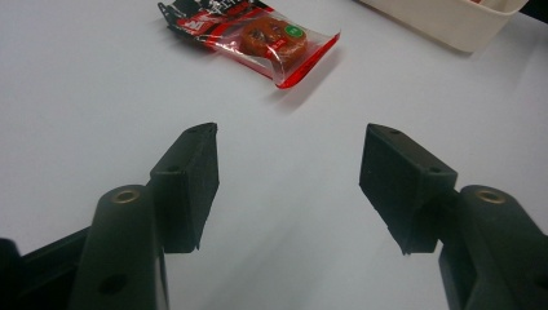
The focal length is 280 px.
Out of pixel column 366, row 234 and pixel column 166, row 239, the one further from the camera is pixel column 366, row 234.
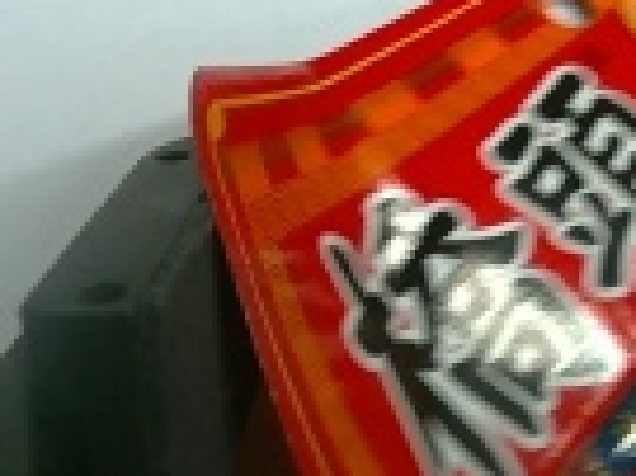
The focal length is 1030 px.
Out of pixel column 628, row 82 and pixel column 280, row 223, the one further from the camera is pixel column 628, row 82.
